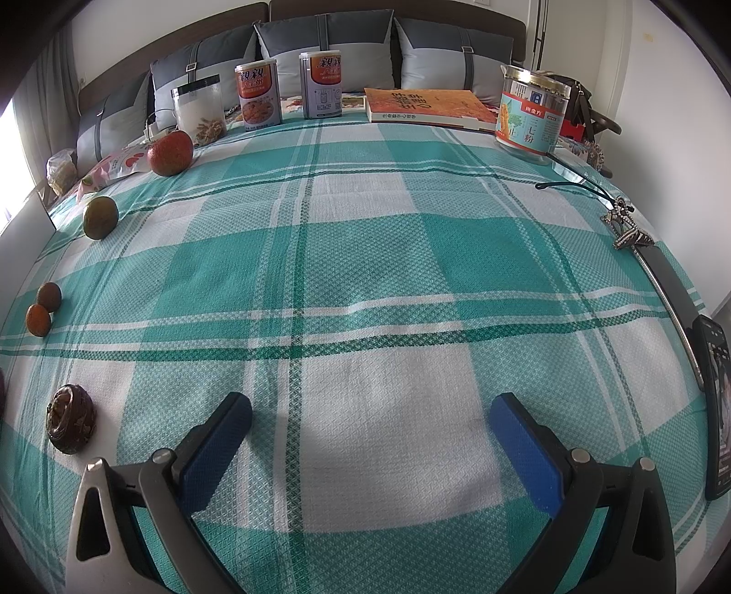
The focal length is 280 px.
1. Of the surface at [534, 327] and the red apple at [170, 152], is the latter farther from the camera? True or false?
true
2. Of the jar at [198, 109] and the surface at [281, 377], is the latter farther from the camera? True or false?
false
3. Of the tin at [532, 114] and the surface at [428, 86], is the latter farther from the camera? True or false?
true
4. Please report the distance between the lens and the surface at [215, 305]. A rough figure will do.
Maybe 14 centimetres.
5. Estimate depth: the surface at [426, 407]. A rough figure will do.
The camera is 11 centimetres from the surface at [426, 407].
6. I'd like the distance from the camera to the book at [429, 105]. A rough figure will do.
33 centimetres.
